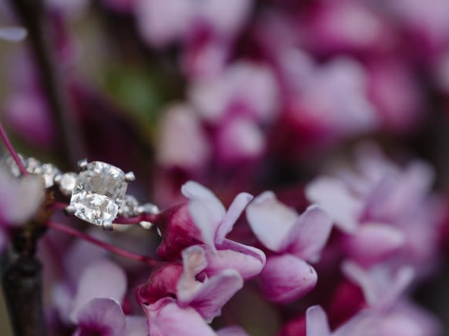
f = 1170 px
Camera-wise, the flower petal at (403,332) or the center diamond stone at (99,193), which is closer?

the center diamond stone

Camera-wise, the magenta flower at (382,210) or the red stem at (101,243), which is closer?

the red stem

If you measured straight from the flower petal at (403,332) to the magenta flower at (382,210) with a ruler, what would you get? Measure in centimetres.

1.7 cm

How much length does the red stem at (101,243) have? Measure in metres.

0.014 m

